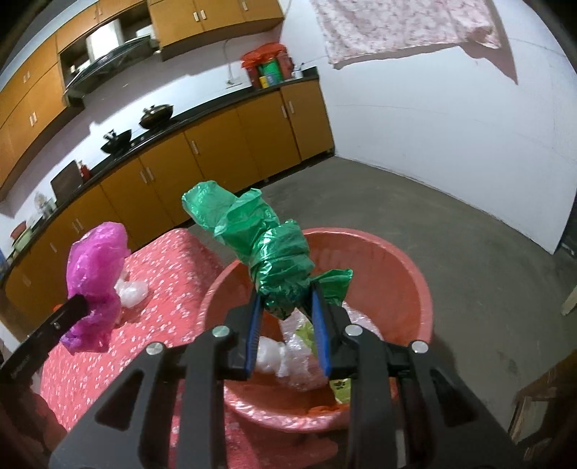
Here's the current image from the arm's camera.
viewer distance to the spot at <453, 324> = 21 inches
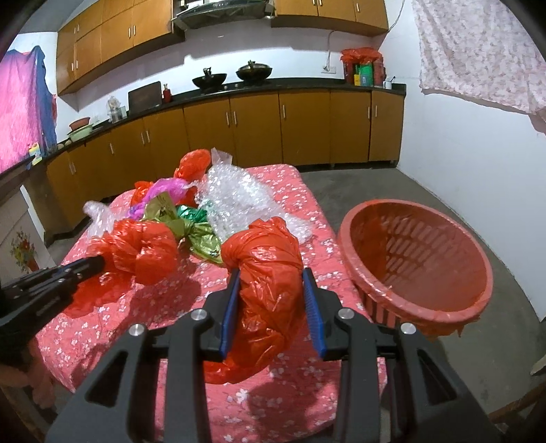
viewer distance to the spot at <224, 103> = 56 inches
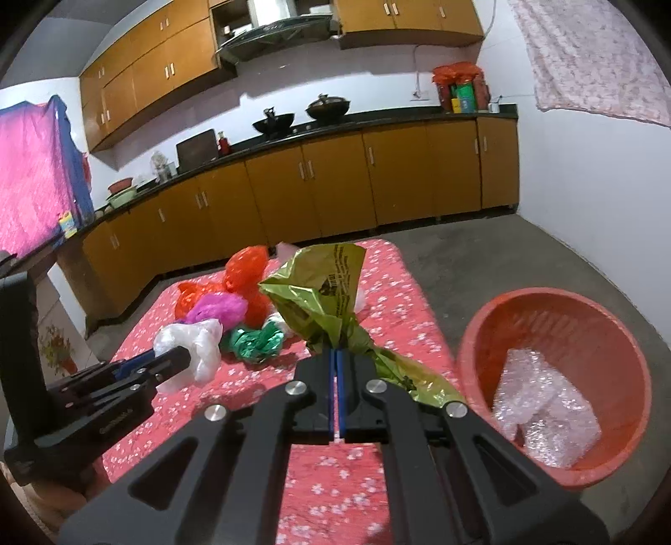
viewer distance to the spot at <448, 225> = 64 inches
